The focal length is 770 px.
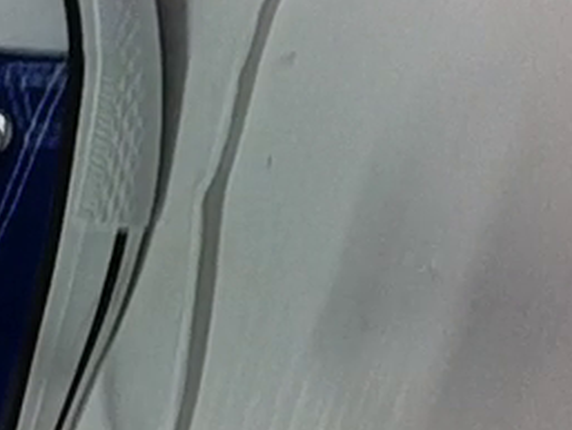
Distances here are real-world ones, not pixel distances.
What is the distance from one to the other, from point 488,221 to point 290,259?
47mm

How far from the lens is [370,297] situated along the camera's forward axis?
162mm

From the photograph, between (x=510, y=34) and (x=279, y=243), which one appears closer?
(x=510, y=34)

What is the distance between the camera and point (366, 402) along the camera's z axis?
0.161 m

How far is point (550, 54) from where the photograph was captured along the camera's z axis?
145mm

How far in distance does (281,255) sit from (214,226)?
0.067 ft

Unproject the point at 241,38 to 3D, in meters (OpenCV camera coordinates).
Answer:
(-0.011, -0.043, 0.185)

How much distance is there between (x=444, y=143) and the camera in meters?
0.156

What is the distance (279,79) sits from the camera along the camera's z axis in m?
0.178

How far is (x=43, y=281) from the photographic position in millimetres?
162

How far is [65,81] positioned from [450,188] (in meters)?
0.087

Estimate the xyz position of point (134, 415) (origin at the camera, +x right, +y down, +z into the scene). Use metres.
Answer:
(-0.039, 0.053, 0.194)

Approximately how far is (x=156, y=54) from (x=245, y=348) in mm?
72

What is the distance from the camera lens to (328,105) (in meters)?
0.171

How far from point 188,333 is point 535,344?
0.085m

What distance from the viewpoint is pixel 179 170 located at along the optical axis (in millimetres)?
193

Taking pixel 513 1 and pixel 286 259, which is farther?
pixel 286 259

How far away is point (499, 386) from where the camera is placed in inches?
5.74

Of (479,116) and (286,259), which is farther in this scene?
(286,259)

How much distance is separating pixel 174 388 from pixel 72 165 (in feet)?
0.210

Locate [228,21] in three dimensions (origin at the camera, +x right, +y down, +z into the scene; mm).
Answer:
(-14, -49, 188)
